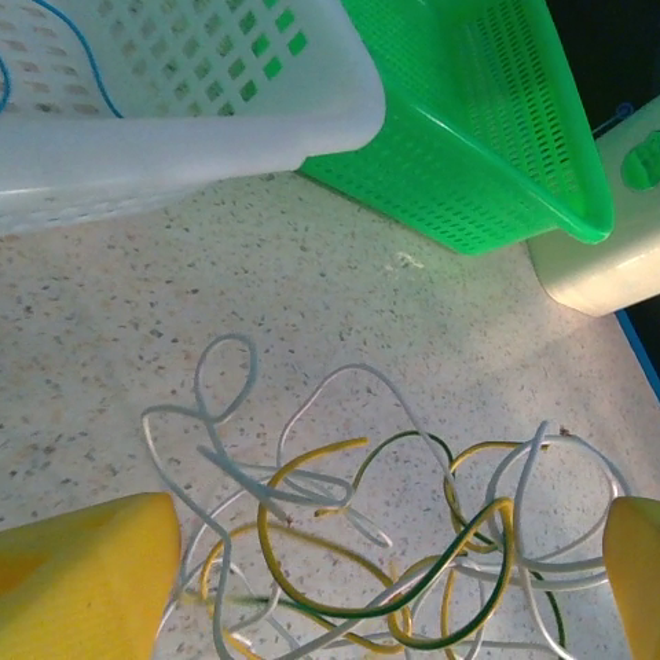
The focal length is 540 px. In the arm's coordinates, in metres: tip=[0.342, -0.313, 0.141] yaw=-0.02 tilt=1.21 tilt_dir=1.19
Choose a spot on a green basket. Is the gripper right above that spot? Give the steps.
Green basket: at (481, 158)
Spot straight below the gripper: (124, 596)
Offset right in the image ≈ 0.080 m
Offset up in the image ≈ 0.191 m
Image right, in the arm's axes = (cos(yaw), sin(yaw)) = (cos(-0.02), sin(-0.02)) = (1.000, -0.020)
Image up, in the arm's axes = (-sin(yaw), cos(yaw)) = (0.020, 1.000)
Move = offset right × image right + offset up × image up = 0.080 × (1.000, -0.020) + 0.191 × (0.020, 1.000) = (0.084, 0.189) m
New position = tip + move = (0.342, -0.313) + (0.084, 0.189) = (0.426, -0.124) m
Length of the move = √(0.084² + 0.189²) = 0.207 m
Lined up (within 0.02 m)? 0.207 ≥ 0.02, so no
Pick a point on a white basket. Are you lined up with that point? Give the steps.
White basket: at (227, 88)
Spot straight below the gripper: (124, 596)
Offset right in the image ≈ -0.032 m, after correcting for the viewing angle (in raw pixels, the point is right of the landing spot)
Offset up in the image ≈ 0.177 m
Image right, in the arm's axes = (cos(yaw), sin(yaw)) = (cos(-0.02), sin(-0.02)) = (1.000, -0.020)
Image up, in the arm's axes = (-sin(yaw), cos(yaw)) = (0.020, 1.000)
Move = offset right × image right + offset up × image up = -0.032 × (1.000, -0.020) + 0.177 × (0.020, 1.000) = (-0.028, 0.178) m
New position = tip + move = (0.342, -0.313) + (-0.028, 0.178) = (0.314, -0.135) m
Length of the move = √((-0.028)² + 0.178²) = 0.180 m
Lined up (within 0.02 m)? 0.180 ≥ 0.02, so no
